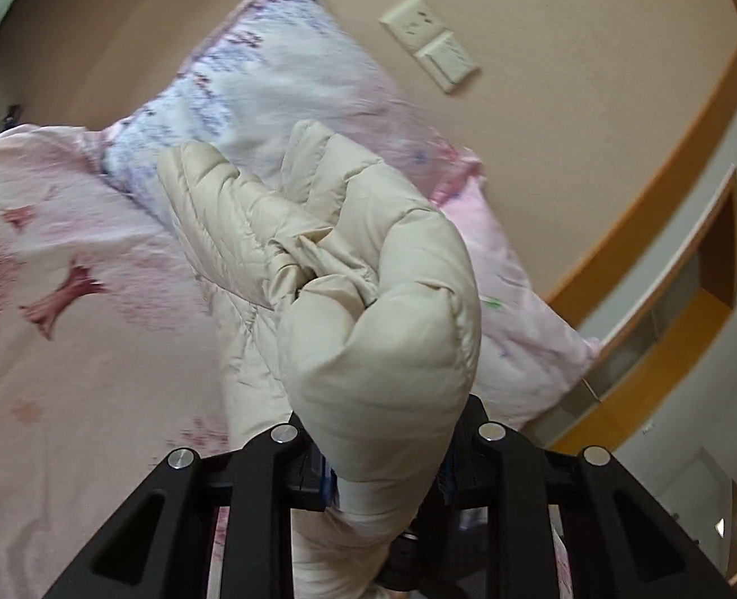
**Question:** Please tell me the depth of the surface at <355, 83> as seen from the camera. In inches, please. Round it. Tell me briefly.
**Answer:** 16 in.

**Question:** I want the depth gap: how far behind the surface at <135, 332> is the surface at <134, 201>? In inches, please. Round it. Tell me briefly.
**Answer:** 4 in.

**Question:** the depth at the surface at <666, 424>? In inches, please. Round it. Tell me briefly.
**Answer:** Approximately 42 in.

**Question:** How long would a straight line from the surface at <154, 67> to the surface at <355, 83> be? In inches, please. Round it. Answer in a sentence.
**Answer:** I'd say 15 in.

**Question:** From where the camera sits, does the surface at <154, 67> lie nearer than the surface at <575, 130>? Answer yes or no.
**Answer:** Yes.

